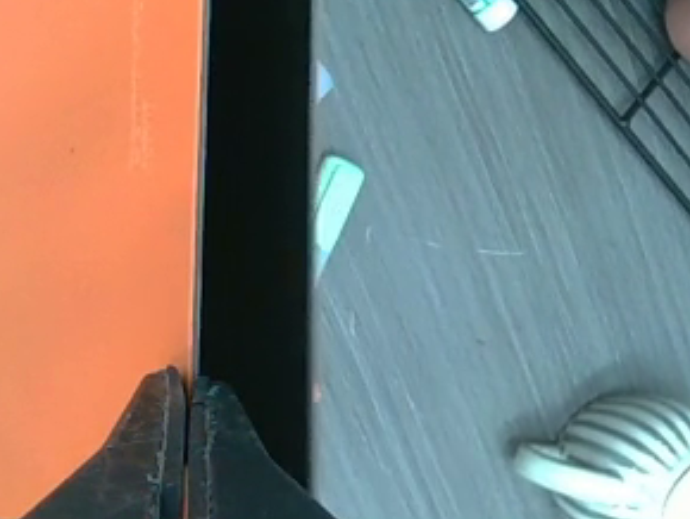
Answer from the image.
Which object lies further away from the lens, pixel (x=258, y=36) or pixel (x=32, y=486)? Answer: pixel (x=32, y=486)
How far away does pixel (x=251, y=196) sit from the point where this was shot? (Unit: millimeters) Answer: 168
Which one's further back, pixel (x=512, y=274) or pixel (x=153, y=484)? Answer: pixel (x=512, y=274)
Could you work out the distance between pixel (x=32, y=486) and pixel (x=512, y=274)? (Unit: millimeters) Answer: 365
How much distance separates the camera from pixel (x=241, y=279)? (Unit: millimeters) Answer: 167
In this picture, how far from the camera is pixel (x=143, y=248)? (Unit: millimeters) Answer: 159
